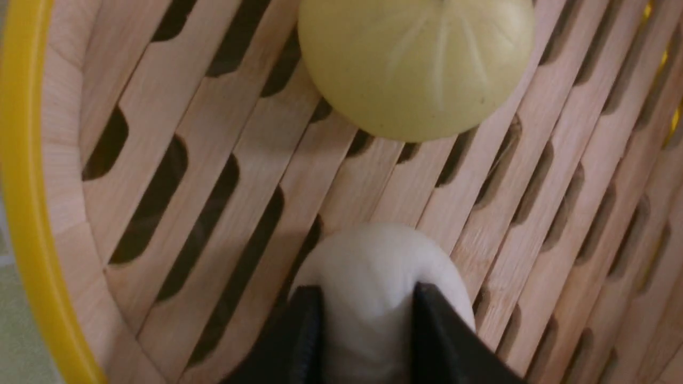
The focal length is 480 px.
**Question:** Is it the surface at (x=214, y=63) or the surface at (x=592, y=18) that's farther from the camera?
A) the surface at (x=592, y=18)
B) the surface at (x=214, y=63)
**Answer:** A)

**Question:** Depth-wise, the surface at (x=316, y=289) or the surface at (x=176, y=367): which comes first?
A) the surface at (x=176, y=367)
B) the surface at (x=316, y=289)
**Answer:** B)

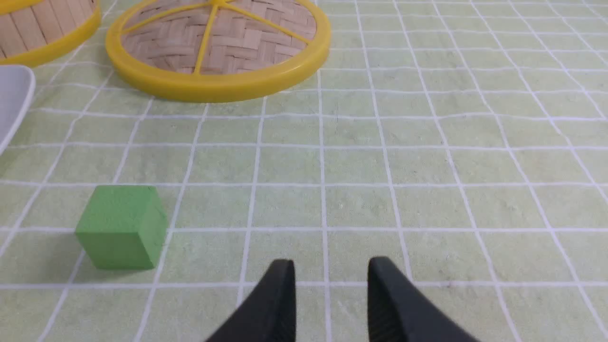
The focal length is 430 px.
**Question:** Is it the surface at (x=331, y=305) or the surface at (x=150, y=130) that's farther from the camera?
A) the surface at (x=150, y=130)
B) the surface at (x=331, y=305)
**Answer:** A)

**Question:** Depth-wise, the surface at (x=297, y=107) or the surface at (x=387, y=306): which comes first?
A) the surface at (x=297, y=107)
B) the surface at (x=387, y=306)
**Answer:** B)

